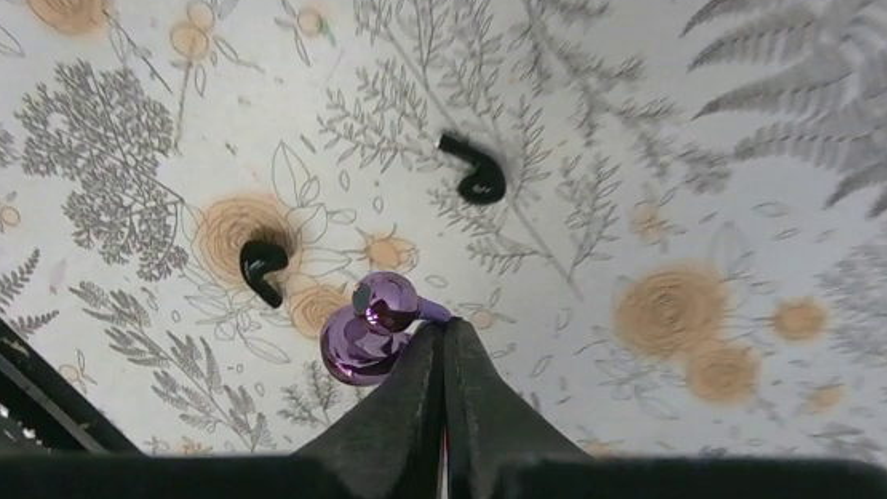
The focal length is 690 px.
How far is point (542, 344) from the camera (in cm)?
29.2
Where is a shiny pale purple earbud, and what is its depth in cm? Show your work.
Position in the image: (365, 336)
Endpoints: (328, 370), (414, 291)
Apparent span = sqrt((414 - 328)^2 + (370 - 291)^2) = 117 px
Physical span: about 2.5 cm
Distance = focal length * physical span / apparent span = 690 * 2.5 / 117 = 14.7 cm
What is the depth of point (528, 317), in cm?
28.6
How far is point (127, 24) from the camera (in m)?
0.23
